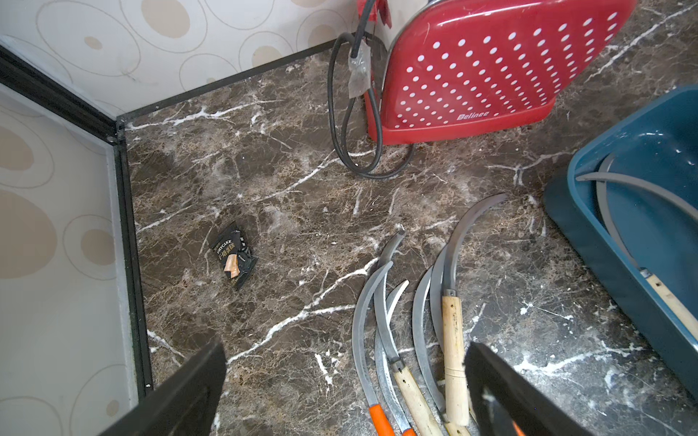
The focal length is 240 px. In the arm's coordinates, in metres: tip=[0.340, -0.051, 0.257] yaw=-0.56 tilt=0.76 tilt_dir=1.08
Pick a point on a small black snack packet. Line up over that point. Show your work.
Small black snack packet: pixel (234, 255)
Where the gripper would land: (359, 311)
Offset right in the image ≈ -0.172 m
Offset up in the image ≈ 0.071 m
Image right, in the arm's axes = (cos(yaw), sin(yaw)) = (cos(-0.56), sin(-0.56)) = (0.847, -0.531)
Image up, in the arm's axes = (-sin(yaw), cos(yaw)) = (0.531, 0.847)
Move = offset right × image right + offset up × image up = -0.172 × (0.847, -0.531) + 0.071 × (0.531, 0.847) = (-0.108, 0.151) m
Goal = tip + move = (0.340, -0.051) + (-0.108, 0.151) = (0.232, 0.100) m
Distance to move = √((-0.108)² + 0.151²) = 0.186 m
Lined up before the move (within 0.02 m)? 0.186 ≥ 0.02, so no
